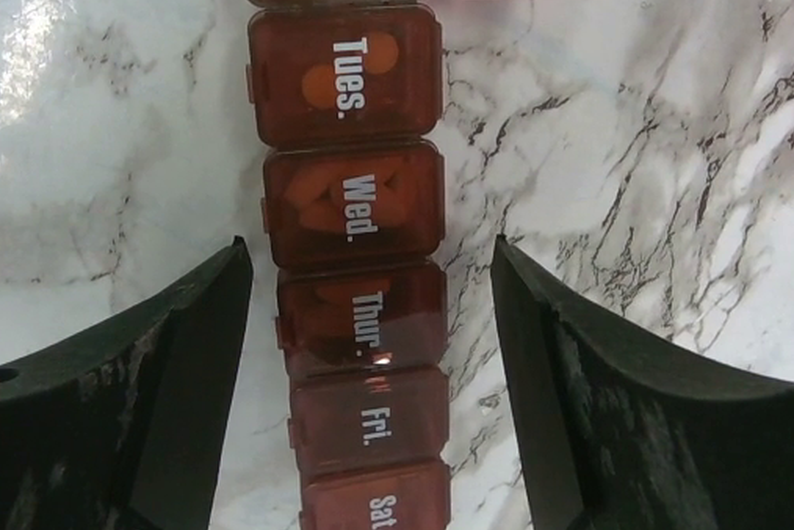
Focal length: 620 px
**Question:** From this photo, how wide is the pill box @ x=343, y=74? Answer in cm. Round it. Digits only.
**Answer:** 3

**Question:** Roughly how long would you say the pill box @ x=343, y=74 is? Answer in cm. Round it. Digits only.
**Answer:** 4

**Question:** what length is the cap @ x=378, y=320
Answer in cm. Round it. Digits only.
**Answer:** 4

